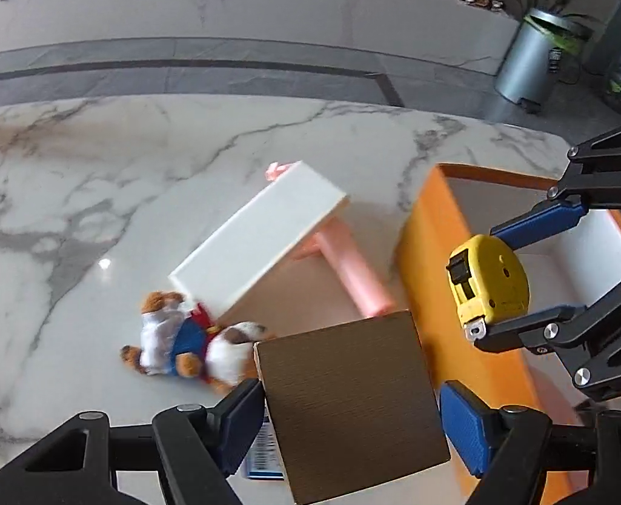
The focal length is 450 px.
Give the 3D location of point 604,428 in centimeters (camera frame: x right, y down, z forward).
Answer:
(6.0, 3.6, 7.4)

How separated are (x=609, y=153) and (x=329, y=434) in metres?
0.187

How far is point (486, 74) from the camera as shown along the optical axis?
1.786 m

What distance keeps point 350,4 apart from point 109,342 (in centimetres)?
156.4

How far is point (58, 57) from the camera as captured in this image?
133.7 centimetres

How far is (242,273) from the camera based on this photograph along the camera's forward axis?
336 mm

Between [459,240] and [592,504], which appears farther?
[459,240]

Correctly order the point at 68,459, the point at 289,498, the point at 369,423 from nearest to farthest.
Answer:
the point at 68,459 → the point at 369,423 → the point at 289,498

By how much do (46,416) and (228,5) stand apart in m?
1.541

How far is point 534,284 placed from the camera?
431 millimetres

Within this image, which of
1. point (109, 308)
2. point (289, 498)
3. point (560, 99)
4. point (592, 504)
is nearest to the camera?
point (592, 504)

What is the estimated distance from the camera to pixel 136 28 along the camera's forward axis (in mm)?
1430

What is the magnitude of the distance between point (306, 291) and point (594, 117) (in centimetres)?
208.1

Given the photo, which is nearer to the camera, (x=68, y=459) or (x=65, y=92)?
(x=68, y=459)

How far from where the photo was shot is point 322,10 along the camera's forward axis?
1.510 meters

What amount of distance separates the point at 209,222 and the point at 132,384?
0.169m

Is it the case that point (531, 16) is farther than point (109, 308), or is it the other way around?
point (531, 16)

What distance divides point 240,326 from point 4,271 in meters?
0.239

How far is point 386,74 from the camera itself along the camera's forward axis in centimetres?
156.6

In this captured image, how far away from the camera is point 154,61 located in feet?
4.559

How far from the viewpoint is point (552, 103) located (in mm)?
1761

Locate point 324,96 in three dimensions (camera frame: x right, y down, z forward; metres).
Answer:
(0.037, -0.490, 1.378)

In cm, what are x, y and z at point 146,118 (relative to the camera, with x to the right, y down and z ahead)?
(-19.7, -16.1, 50.7)
